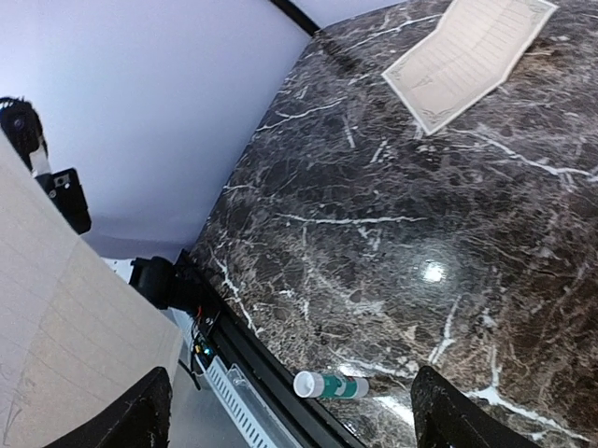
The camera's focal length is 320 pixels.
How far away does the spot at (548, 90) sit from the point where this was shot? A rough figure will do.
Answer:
26 cm
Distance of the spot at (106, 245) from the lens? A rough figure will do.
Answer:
67 cm
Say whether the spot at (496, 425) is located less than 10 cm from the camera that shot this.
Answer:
yep
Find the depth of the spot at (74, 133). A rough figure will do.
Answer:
58 cm
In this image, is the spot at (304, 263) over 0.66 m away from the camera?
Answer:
nope
